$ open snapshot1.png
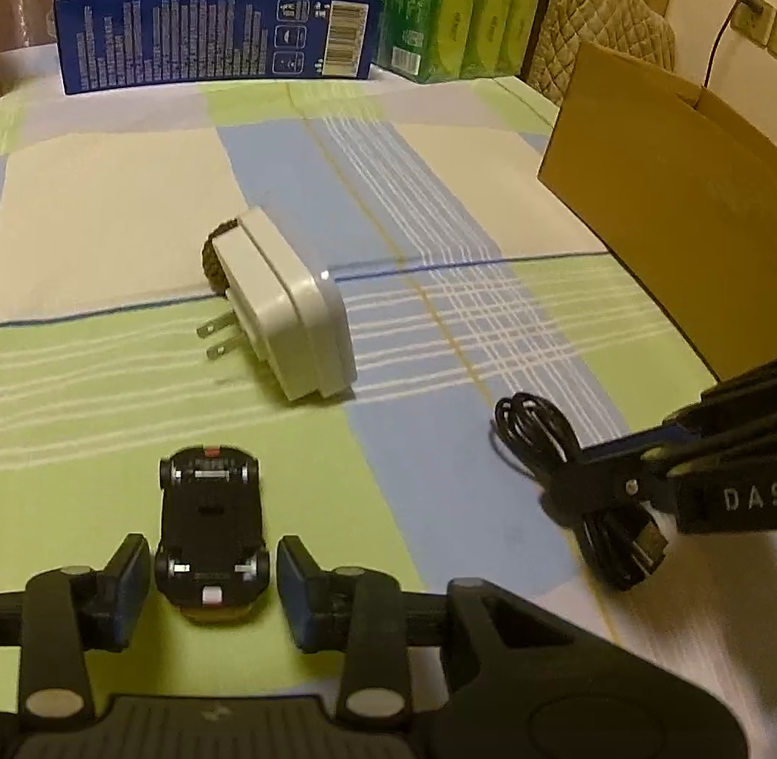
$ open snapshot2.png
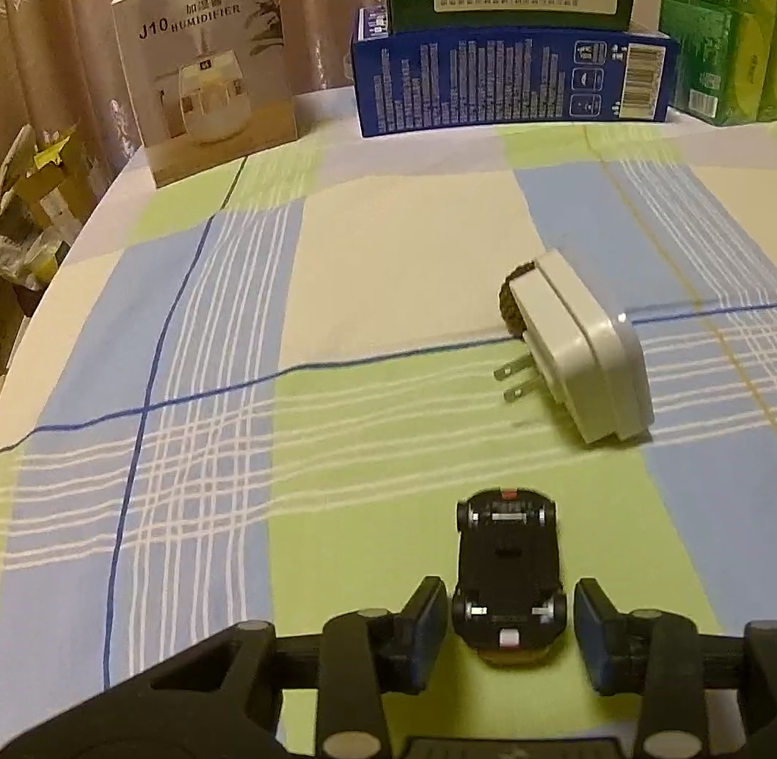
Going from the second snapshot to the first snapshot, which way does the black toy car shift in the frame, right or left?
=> Left.
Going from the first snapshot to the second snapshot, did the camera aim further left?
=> Yes.
